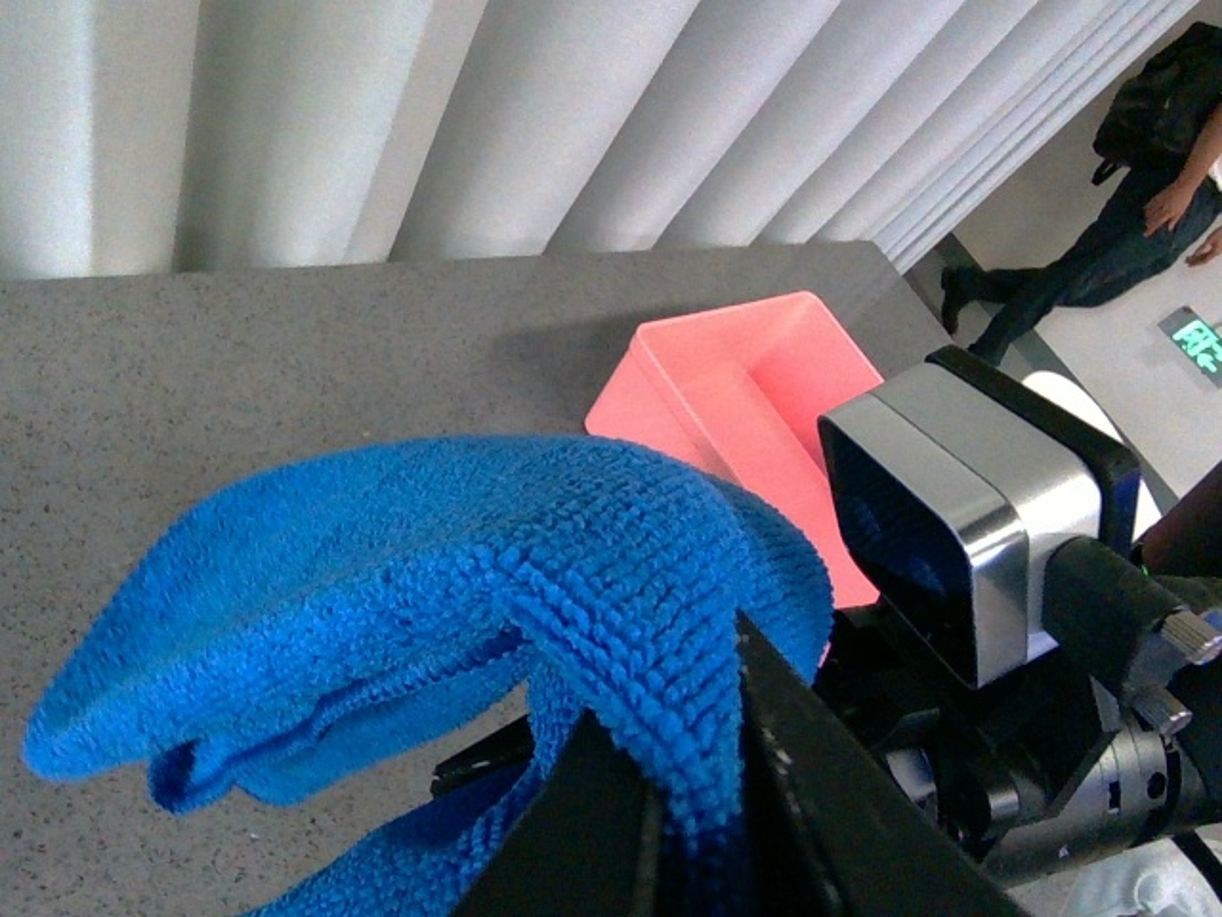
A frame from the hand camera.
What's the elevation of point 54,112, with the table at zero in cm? Its height is 11.7 cm.
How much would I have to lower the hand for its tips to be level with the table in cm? I'd estimate 32.6 cm.
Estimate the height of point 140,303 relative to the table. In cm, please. Its height is 0.0 cm.
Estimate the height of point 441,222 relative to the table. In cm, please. It's 1.6 cm up.
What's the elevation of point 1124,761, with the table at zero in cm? It's 30.0 cm up.
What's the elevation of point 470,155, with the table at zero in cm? Its height is 8.5 cm.
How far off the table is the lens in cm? It's 40.4 cm up.
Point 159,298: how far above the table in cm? Its height is 0.0 cm.
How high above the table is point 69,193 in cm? Its height is 6.6 cm.
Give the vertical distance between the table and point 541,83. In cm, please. Its height is 16.2 cm.
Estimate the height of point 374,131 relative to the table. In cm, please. Its height is 13.2 cm.
